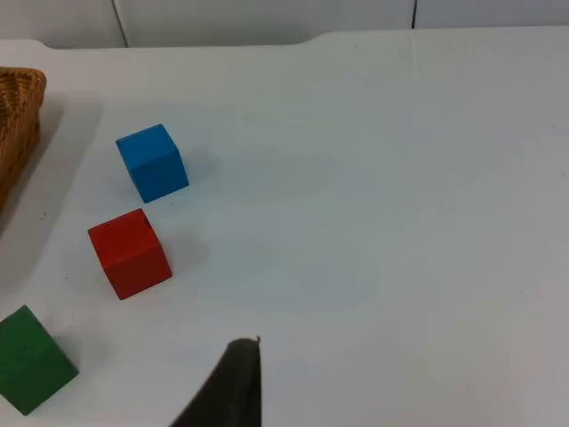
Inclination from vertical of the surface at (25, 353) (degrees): 88°
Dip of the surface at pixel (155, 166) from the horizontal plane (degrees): 89°
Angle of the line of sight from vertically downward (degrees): 42°
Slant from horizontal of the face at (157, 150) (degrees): 2°
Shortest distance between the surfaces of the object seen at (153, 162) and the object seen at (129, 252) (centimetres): 5.5 centimeters
